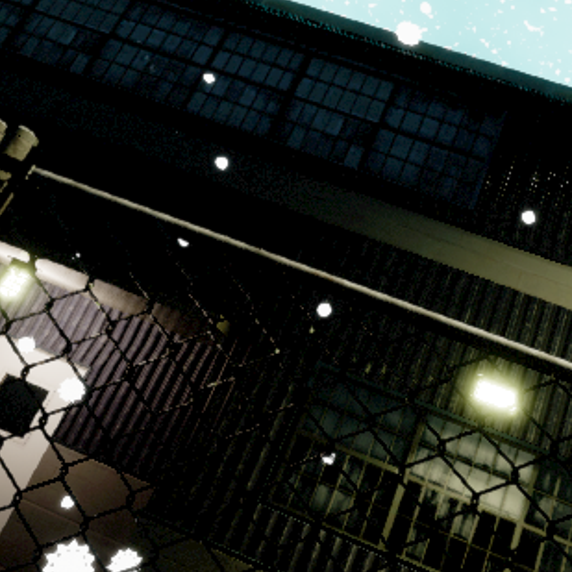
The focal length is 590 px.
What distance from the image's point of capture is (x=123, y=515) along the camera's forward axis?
27.0ft

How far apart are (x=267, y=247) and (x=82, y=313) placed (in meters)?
3.59

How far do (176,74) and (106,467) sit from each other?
524 cm

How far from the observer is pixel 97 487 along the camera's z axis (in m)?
8.37

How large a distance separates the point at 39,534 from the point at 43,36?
6.50 meters

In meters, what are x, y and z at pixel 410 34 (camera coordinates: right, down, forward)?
(0.75, -1.51, 3.37)

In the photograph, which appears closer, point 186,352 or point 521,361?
point 521,361

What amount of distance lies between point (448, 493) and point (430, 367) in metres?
1.25

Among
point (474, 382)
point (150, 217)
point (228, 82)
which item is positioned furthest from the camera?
point (228, 82)

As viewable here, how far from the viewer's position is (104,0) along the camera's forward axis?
8.39 meters

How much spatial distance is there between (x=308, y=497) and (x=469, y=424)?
1792 mm

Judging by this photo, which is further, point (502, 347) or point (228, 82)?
point (228, 82)

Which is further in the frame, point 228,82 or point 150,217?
point 228,82

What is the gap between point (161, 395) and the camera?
28.2 feet

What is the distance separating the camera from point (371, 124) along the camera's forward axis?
7289 millimetres

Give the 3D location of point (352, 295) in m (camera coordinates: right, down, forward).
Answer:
(0.15, 0.02, 1.25)

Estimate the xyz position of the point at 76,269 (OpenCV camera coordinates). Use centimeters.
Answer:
(-210, -21, 653)

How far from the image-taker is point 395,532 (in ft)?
19.5

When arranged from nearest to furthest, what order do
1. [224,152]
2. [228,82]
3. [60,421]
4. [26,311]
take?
[224,152] < [228,82] < [60,421] < [26,311]

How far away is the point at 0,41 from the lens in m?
8.39

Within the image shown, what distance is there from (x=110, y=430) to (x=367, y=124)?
5312mm

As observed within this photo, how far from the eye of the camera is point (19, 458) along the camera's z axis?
28.5ft

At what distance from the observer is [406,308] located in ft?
4.01
